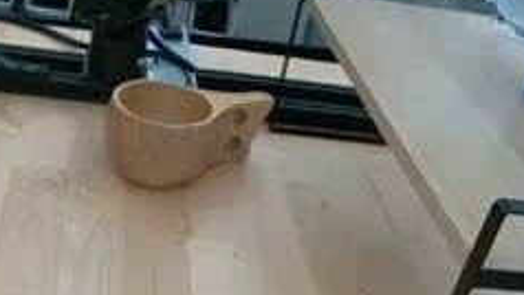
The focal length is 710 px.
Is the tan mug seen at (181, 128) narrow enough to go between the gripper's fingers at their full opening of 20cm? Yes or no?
Yes
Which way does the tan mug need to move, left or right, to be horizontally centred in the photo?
Right
